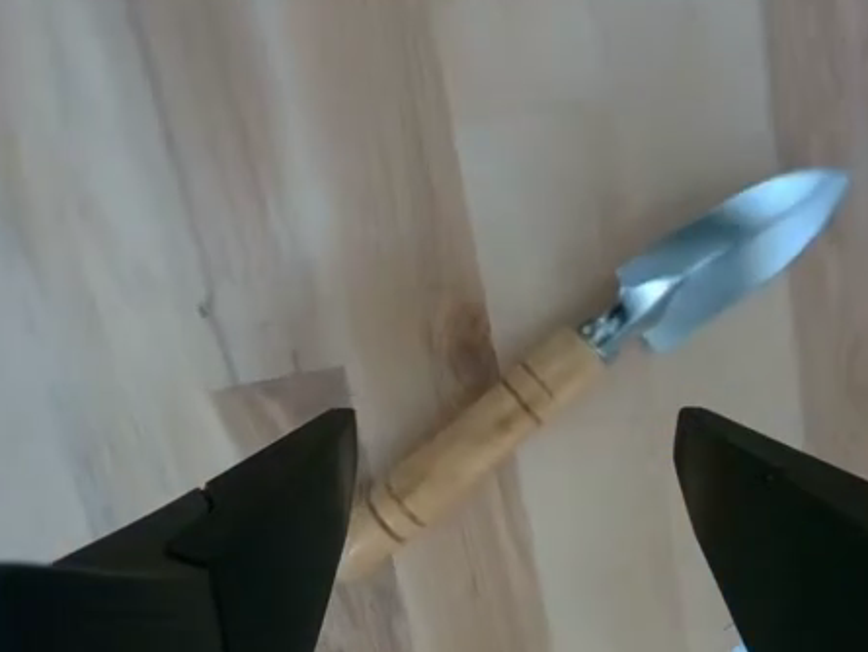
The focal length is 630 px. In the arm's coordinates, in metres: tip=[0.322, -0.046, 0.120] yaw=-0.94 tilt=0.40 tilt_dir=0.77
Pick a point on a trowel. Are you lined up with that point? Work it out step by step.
Trowel: pixel (549, 377)
Where the gripper would land: (512, 409)
Gap right in the image ≈ 0.011 m
Gap up in the image ≈ 0.010 m
Image right, in the arm's axes = (cos(yaw), sin(yaw)) = (cos(-0.94), sin(-0.94)) = (0.590, -0.808)
Image up, in the arm's axes = (-sin(yaw), cos(yaw)) = (0.808, 0.590)
Move = gap right * image right + gap up * image up = 0.011 * (0.590, -0.808) + 0.010 * (0.808, 0.590) = (0.015, -0.003) m
Goal = tip + move = (0.322, -0.046) + (0.015, -0.003) = (0.337, -0.049) m
Length of the move = sqrt(0.015^2 + (-0.003)^2) = 0.015 m
Lined up (within 0.02 m)? 0.015 < 0.02, so yes
